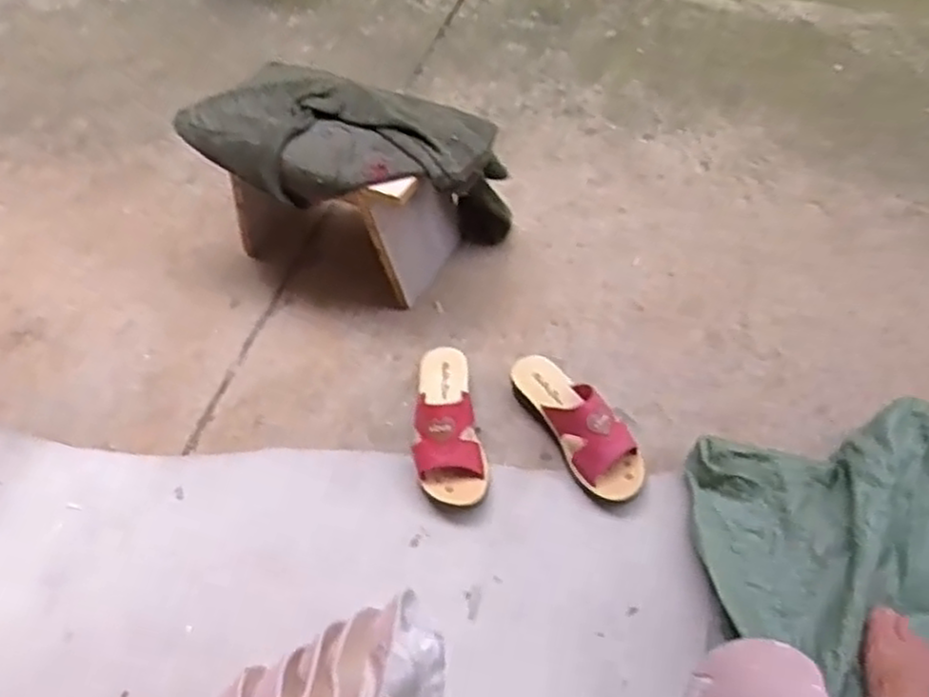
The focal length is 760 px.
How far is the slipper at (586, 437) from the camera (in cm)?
95.8
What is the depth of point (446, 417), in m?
0.928
